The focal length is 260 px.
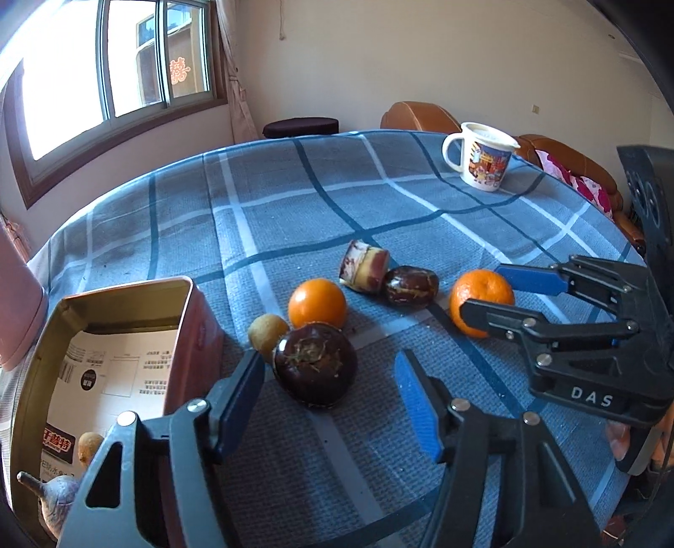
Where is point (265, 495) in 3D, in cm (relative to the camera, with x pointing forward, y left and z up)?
(9.2, 3.1, -10.1)

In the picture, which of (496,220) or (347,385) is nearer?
(347,385)

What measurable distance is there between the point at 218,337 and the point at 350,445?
0.327 ft

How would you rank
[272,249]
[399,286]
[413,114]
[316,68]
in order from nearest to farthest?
[399,286] < [272,249] < [413,114] < [316,68]

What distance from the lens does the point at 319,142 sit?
0.33 m

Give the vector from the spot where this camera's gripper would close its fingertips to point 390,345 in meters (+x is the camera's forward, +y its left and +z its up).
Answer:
(0.025, -0.038, -0.001)

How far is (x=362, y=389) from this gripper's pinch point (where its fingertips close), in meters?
0.03

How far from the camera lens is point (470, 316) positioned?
0.14 meters

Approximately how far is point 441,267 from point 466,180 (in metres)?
0.26

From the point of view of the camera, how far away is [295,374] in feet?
0.38

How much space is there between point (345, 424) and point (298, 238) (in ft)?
0.55

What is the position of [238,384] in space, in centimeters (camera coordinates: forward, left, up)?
(8.5, 3.3, -3.5)

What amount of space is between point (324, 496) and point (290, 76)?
2612mm

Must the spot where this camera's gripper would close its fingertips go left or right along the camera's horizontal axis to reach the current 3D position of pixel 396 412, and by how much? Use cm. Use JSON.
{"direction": "right", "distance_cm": 3.6}

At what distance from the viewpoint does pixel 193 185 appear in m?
0.28

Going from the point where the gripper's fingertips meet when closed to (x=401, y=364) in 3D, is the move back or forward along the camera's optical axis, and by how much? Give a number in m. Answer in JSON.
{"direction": "back", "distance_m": 0.027}

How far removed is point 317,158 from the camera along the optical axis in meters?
0.32

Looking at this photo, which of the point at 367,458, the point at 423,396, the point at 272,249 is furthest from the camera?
the point at 272,249

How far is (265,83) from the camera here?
1.77 meters

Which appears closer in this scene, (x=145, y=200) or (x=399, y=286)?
(x=399, y=286)

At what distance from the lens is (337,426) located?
0.12 metres

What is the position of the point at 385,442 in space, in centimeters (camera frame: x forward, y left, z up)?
(11.3, -2.8, -7.8)

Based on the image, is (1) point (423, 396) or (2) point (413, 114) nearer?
(1) point (423, 396)

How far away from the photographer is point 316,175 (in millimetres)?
317

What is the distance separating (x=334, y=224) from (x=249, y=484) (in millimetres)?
233

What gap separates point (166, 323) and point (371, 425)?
151 mm

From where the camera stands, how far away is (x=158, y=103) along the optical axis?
3.331 ft
